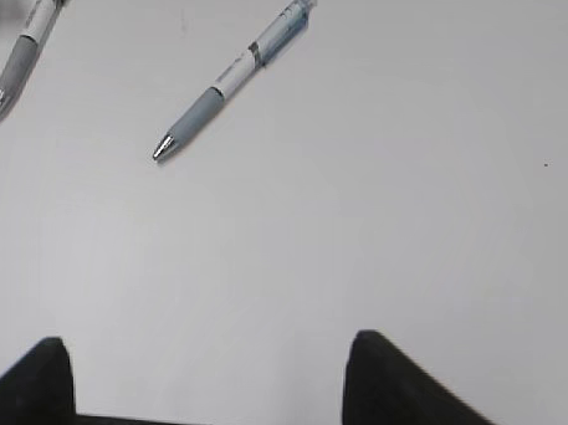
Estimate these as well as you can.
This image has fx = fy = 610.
Before grasping the grey pen at x=293, y=19, should you move the gripper right?
Yep.
In the wrist cam view, is the grey pen at x=293, y=19 up or down from where the gripper points, and by how much in millimeters? No need to be exact.
Up: 50 mm.
The grey pen at x=293, y=19 — how far ahead of the fingertips along the approach axis in millimeters? No need to be exact.
288 mm.
